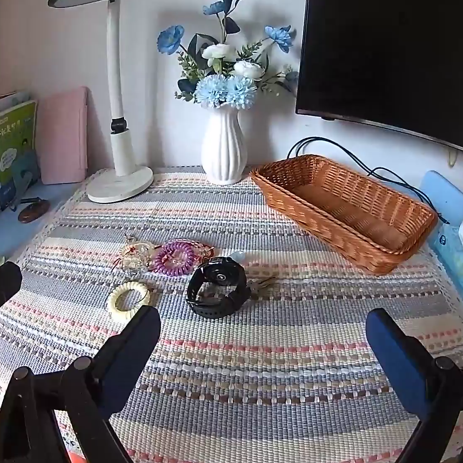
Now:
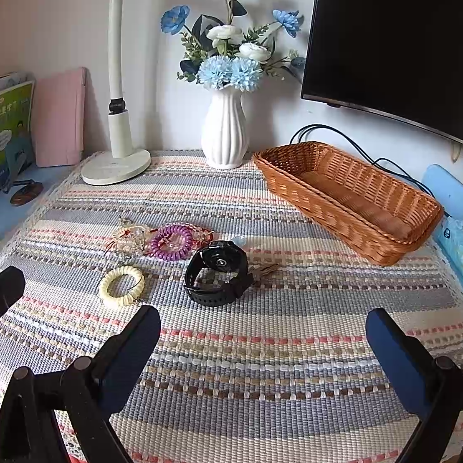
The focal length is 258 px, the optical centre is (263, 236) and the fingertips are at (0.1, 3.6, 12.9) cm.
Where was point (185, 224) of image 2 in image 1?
[187, 240]
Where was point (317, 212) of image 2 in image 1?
[313, 226]
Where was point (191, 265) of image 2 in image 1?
[193, 280]
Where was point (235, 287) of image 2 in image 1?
[234, 300]
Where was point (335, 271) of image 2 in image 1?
[330, 282]
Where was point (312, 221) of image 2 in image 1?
[309, 233]
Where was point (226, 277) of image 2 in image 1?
[226, 291]
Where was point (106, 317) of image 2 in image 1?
[114, 329]
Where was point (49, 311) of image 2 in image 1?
[60, 324]
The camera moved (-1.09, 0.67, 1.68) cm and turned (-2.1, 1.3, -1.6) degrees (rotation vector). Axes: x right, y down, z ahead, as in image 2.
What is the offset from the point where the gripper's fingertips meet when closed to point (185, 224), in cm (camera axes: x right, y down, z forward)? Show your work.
Match in image 1: (187, 240)
Lens distortion: small
Corrected for the turn = (187, 240) rotated by (2.1, -1.3, 1.6) degrees = (181, 228)
Disparity in x = 181 - 185 = -4 px, too small to triangulate
Estimated depth ~ 33.6 cm
Right of the camera ~ -10.6 cm
Down from the camera ~ -1.7 cm
From the fingertips = (right, down, depth) - fingertips = (-10.6, -1.7, 33.6) - (0.1, 3.6, 12.9) = (-10.7, -5.3, 20.7) cm
Between the fingers? no
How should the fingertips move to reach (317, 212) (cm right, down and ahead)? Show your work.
Match in image 1: (313, 226)
Lens distortion: too large to triangulate
Estimated depth ~ 35.5 cm
Right of the camera = (x - centre x) * depth / focal length = (317 - 263) * 35.5 / 258 = 7.4 cm
Down from the camera = (y - centre y) * depth / focal length = (212 - 236) * 35.5 / 258 = -3.3 cm
From the fingertips = (right, down, depth) - fingertips = (7.4, -3.3, 35.5) - (0.1, 3.6, 12.9) = (7.3, -6.9, 22.6) cm
Between the fingers? no
